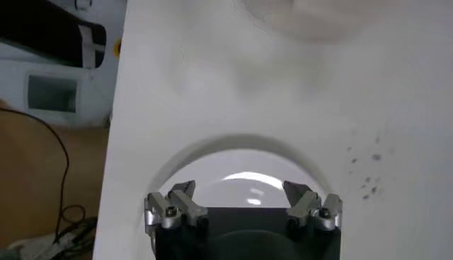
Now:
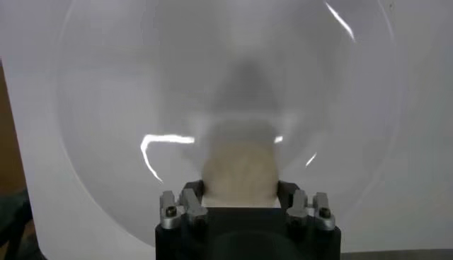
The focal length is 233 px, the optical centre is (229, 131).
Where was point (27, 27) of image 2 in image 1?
[123, 184]
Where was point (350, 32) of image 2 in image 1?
hidden
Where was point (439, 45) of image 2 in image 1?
[365, 224]
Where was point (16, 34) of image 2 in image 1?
[115, 187]
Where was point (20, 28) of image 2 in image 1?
[119, 184]
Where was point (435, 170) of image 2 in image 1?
out of view
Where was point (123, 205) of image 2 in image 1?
out of view
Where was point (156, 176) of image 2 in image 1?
out of view
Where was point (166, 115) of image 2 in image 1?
hidden
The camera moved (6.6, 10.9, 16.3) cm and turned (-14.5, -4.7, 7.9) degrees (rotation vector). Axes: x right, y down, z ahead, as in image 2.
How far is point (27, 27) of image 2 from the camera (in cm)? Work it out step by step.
In image 1: (123, 184)
Lens distortion: small
With the camera's turn undone = (123, 184) rotated by (14.5, 4.7, -7.9) degrees = (152, 135)
Shift in x = 152 - 27 = 125 px
Pixels from centre = 152 - 229 = -77 px
Depth = (focal length * move right - pixels from centre * move ahead) / shift = (233 * 6.6 - (-77) * 16.3) / 125 = (1537.8 - (-1255.1)) / 125 = 2792.9 / 125 = 22.3 cm
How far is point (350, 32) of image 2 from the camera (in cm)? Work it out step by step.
In image 1: hidden, so can't triangulate
Depth ≈ 21.5 cm
